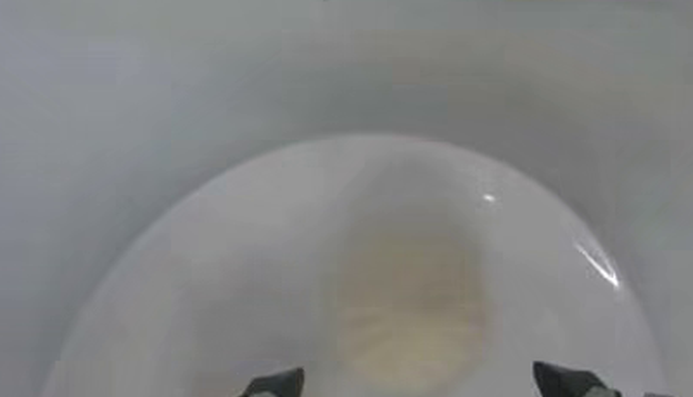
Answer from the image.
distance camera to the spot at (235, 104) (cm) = 29.3
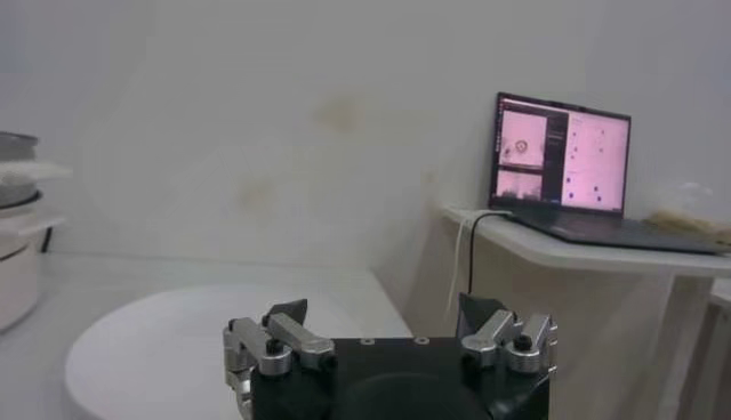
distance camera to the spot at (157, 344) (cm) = 44.5
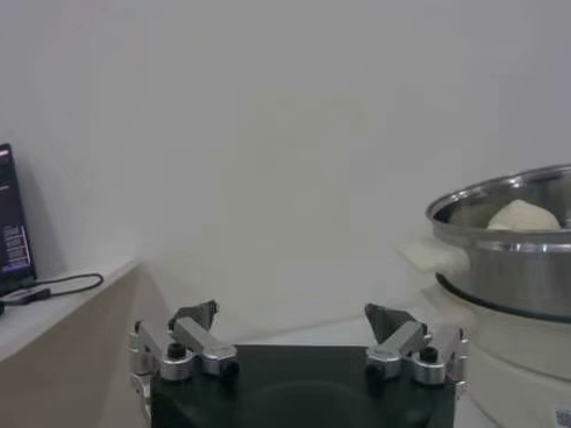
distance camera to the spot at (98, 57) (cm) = 65.1
